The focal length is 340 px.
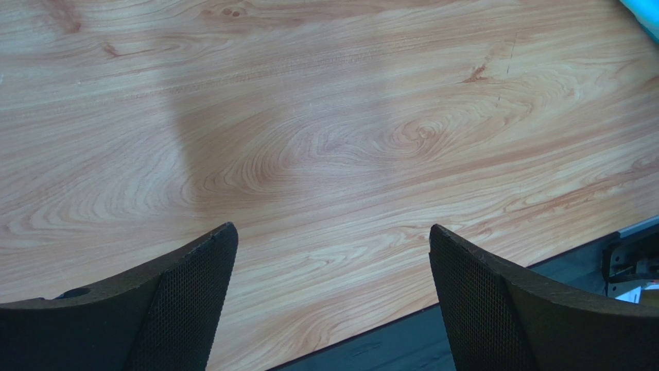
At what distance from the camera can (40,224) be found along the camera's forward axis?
0.664 ft

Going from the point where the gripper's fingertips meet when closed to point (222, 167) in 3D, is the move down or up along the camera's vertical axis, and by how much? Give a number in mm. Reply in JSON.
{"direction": "up", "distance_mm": 34}

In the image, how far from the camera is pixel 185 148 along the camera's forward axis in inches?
8.58

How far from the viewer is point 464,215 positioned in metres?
0.305

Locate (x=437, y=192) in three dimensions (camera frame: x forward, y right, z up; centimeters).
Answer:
(29.0, 9.0, -0.4)

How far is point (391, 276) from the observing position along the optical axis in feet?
0.971

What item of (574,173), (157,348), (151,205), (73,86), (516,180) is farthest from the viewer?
(574,173)

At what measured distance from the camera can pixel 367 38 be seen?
23.8 cm

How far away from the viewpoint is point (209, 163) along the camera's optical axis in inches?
8.85

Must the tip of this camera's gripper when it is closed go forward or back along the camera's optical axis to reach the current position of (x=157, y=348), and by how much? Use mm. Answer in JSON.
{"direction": "back", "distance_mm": 67}

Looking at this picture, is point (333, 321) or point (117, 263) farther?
point (333, 321)

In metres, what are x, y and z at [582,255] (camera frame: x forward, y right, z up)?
(0.369, 0.277, -0.074)

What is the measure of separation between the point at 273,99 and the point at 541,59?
0.779ft

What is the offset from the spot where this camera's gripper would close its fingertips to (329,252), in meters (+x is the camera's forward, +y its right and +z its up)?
(0.121, -0.003, -0.033)

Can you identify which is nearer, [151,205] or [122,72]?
[122,72]

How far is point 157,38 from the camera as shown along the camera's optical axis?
0.198 metres

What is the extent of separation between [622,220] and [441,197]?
0.840 ft

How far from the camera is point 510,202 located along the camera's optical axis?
319 mm

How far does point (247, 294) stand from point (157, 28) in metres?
0.191

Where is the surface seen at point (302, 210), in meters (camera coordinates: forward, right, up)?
(0.254, -0.024, -0.016)

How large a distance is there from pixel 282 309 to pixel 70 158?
179 mm

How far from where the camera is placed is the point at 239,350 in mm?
267

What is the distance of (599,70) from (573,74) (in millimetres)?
34

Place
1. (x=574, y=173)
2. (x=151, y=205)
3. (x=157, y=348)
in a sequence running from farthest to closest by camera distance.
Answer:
1. (x=574, y=173)
2. (x=151, y=205)
3. (x=157, y=348)

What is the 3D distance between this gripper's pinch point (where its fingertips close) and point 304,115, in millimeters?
114

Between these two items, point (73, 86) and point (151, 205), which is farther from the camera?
point (151, 205)

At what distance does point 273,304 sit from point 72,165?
167 millimetres
